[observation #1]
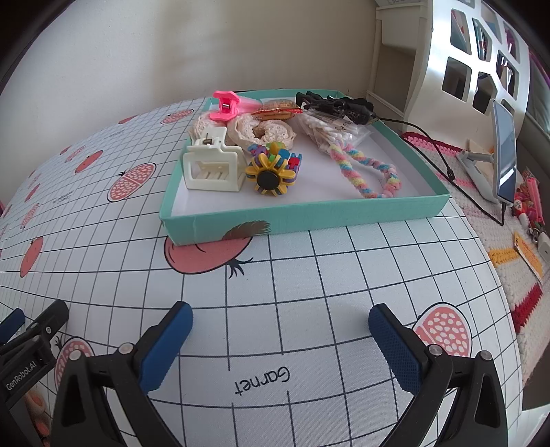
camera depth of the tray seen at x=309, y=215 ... 5.4 in.
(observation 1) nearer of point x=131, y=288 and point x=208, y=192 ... Point x=131, y=288.
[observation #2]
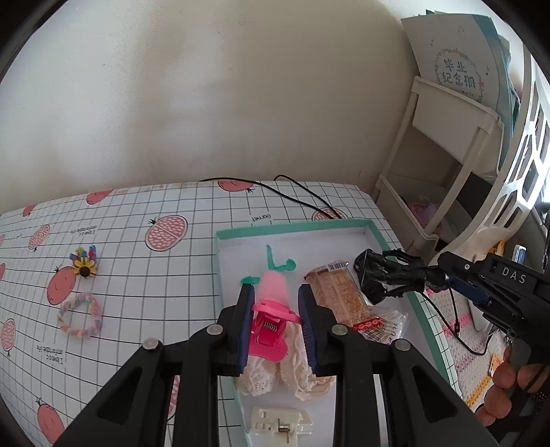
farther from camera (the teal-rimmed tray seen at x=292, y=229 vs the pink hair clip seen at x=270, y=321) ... The teal-rimmed tray.
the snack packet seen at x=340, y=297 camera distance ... 7.7 in.
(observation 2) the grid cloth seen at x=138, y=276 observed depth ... 8.9 in.
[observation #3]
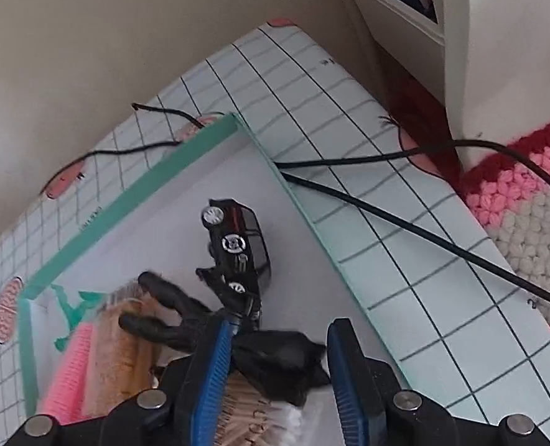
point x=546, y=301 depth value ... 5.6 in.
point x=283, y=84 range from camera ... 11.0 in.
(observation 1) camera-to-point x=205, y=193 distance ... 6.9 in.
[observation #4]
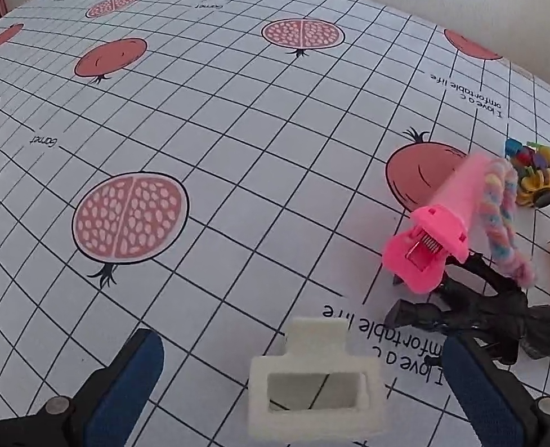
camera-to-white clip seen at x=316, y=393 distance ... 5.2 in.
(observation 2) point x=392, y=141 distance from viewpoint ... 16.8 in.
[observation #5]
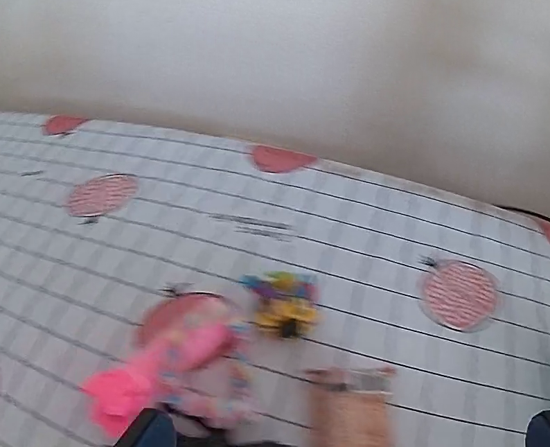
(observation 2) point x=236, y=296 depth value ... 9.0 in.
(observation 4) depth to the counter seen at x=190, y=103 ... 9.0 in.
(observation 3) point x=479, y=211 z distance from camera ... 6.9 in.
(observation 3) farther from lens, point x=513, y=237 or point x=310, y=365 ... Point x=513, y=237.
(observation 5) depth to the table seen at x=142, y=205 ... 14.2 in.
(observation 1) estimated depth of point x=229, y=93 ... 7.0 in.
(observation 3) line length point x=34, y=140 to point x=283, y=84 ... 12.8 in.
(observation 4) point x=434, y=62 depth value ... 10.0 in.
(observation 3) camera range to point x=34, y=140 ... 15.6 in.
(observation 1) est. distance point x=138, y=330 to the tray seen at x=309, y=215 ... 5.4 in.
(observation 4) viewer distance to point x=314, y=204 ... 7.3 in.
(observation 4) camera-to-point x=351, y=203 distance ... 7.3 in.
